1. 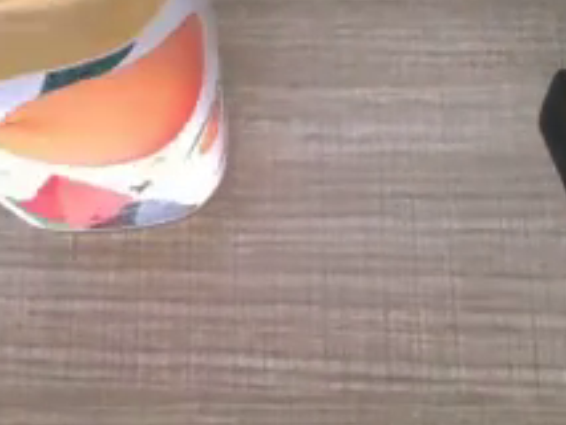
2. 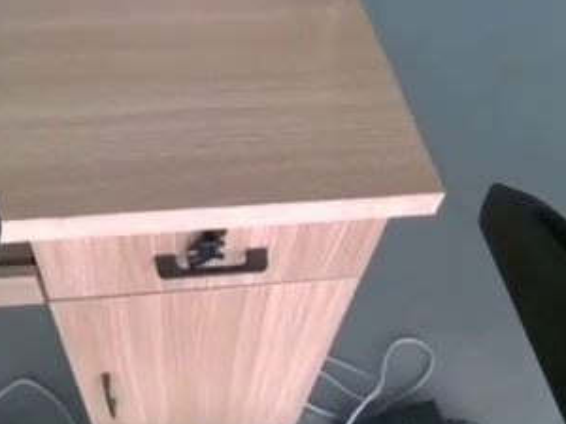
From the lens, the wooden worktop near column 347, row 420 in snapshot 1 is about 9 in away.
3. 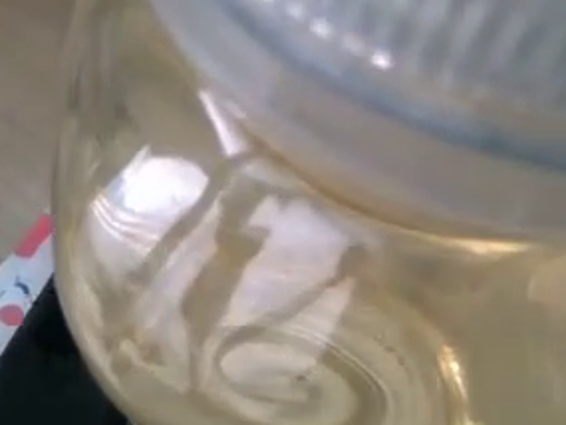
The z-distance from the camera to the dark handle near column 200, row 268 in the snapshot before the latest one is 23 in.
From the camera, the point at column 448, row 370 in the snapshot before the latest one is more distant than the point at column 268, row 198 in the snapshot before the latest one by 31 in.
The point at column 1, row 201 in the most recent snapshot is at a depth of 21 in.
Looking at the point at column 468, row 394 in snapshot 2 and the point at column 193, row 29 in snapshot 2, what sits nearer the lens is the point at column 193, row 29 in snapshot 2.
